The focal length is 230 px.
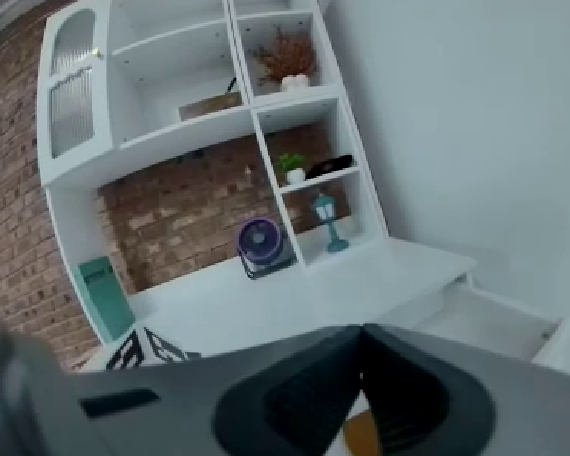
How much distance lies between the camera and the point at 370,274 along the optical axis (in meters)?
0.511

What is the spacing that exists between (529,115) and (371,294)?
1.559ft

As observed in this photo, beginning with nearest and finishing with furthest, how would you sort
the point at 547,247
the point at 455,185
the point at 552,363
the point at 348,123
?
the point at 552,363 → the point at 547,247 → the point at 455,185 → the point at 348,123

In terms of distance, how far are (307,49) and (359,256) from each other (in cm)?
71.3

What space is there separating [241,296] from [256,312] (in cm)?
16.4

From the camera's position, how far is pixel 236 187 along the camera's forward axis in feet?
3.155

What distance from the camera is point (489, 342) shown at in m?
0.287

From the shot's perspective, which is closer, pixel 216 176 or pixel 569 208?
pixel 569 208

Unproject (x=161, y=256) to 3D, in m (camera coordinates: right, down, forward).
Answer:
(-0.506, 0.117, 0.964)

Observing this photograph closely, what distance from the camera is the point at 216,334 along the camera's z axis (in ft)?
1.710

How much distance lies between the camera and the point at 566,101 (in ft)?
0.519

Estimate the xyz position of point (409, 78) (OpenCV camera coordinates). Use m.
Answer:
(0.327, -0.430, 0.508)

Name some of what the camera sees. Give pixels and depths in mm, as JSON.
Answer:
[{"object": "open drawer", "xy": [494, 326], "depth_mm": 287}, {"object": "fan", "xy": [259, 244], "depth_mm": 801}]

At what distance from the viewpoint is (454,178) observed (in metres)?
0.484

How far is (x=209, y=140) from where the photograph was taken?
0.805m

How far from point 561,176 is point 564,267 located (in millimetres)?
198

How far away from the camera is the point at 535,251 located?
306mm

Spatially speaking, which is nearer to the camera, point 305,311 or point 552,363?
point 552,363
